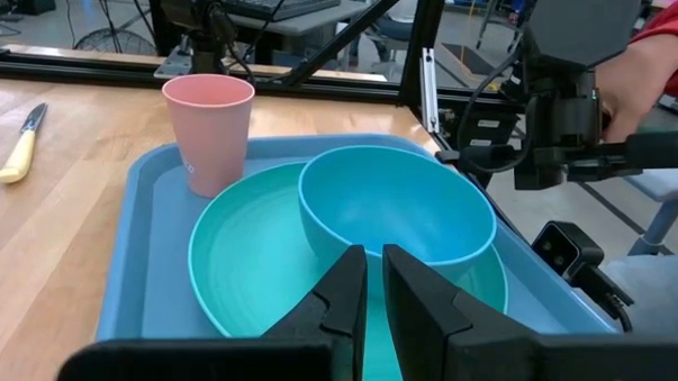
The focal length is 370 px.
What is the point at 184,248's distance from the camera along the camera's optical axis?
31.3 centimetres

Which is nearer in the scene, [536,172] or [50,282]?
[50,282]

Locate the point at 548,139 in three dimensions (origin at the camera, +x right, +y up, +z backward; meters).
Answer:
(0.174, 0.042, -0.302)

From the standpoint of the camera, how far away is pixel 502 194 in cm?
220.2

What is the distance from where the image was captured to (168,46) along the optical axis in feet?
3.185

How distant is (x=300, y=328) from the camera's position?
0.060m

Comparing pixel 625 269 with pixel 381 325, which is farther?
pixel 625 269

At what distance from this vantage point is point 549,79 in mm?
297

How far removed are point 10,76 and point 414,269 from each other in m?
0.739

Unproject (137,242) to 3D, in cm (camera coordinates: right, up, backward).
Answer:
(-16.5, -4.2, -29.5)

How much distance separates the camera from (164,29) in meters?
0.949

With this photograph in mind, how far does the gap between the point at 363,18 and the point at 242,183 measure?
15.36 inches

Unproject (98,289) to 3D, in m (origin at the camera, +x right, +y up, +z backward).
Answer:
(-0.181, -0.074, -0.270)

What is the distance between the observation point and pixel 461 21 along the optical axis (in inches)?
209.54

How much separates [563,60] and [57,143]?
1.747ft

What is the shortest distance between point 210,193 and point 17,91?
405 millimetres

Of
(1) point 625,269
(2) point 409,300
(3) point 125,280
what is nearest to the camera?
(2) point 409,300

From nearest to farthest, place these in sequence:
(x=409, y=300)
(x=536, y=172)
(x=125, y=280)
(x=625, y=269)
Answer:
(x=409, y=300)
(x=125, y=280)
(x=536, y=172)
(x=625, y=269)

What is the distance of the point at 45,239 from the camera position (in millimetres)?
303

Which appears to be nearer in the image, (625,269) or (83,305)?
(83,305)

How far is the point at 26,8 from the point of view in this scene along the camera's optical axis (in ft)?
13.157

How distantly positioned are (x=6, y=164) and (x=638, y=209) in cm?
290.9

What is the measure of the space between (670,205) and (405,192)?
70.9 cm
